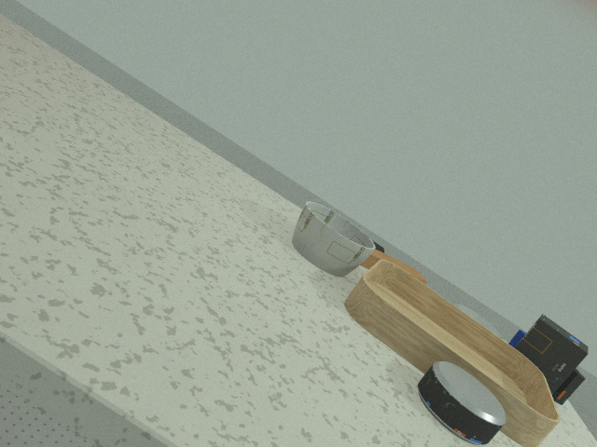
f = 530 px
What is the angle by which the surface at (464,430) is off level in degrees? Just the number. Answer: 89
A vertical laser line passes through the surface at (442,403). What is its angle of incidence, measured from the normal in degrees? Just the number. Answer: 90
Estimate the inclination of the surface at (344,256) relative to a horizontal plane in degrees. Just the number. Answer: 80
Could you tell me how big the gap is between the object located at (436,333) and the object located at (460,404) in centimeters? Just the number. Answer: 0.7
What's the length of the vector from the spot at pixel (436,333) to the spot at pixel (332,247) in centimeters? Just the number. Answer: 19.9
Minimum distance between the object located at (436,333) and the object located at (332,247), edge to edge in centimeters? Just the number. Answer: 1.4
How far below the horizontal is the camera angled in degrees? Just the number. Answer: 14
